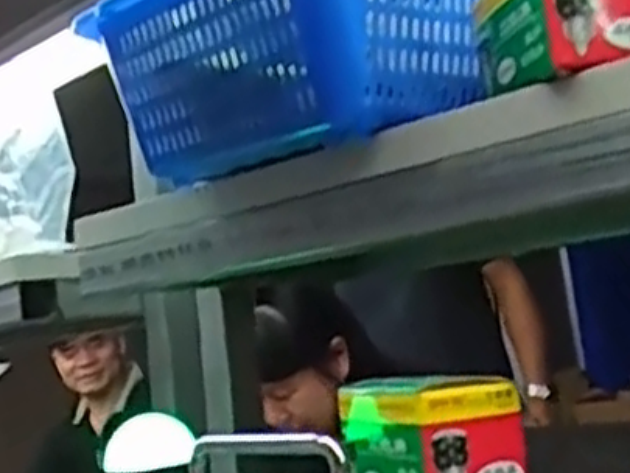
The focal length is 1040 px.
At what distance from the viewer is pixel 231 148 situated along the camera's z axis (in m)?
0.523

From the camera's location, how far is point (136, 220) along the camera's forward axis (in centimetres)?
61.4

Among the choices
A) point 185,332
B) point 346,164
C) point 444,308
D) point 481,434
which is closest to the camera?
point 481,434

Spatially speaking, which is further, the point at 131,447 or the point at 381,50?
the point at 131,447

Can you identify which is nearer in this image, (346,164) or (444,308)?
(346,164)

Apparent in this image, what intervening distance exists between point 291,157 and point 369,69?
0.248 ft

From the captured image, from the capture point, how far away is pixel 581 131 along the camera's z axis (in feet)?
1.261

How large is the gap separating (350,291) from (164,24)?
1.373m

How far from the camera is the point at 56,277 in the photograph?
0.761m

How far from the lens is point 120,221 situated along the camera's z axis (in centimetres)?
62.8

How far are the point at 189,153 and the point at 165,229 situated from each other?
66 millimetres

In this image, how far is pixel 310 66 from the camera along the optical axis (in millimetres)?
463

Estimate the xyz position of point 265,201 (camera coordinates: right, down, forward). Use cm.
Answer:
(-2.6, -1.8, 53.5)

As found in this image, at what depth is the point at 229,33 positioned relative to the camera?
1.600 feet

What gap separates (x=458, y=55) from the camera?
1.607 feet

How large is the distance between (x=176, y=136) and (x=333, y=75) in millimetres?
111

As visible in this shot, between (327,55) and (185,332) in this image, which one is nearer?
(327,55)

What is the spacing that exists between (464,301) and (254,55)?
1718mm

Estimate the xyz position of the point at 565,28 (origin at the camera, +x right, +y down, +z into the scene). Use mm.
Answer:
(96, -79, 393)

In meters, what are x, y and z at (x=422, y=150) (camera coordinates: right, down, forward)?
(0.047, -0.038, 0.453)

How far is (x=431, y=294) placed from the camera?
2.105m

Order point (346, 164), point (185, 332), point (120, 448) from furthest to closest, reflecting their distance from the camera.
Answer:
point (185, 332) > point (120, 448) > point (346, 164)

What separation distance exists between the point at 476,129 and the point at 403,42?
0.201 ft
